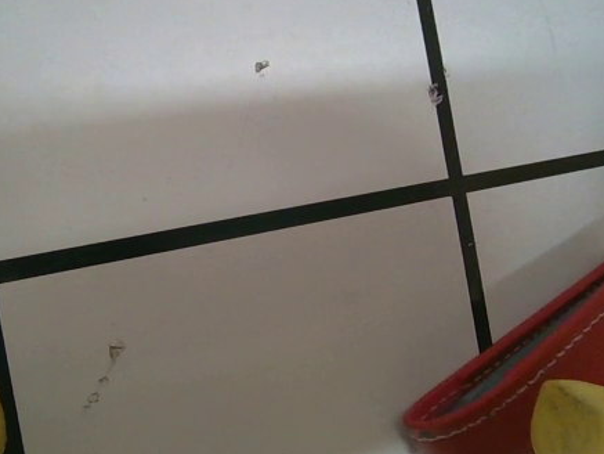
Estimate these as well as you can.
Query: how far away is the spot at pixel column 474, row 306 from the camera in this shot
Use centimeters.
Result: 12.8 centimeters
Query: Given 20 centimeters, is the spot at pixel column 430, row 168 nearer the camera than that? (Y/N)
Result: Y
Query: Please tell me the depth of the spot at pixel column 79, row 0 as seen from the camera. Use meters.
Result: 0.098 meters
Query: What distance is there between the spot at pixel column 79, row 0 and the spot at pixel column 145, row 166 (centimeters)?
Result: 3.4 centimeters
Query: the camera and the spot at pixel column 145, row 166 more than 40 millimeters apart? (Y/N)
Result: Y
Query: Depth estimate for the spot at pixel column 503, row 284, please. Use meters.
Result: 0.131 meters
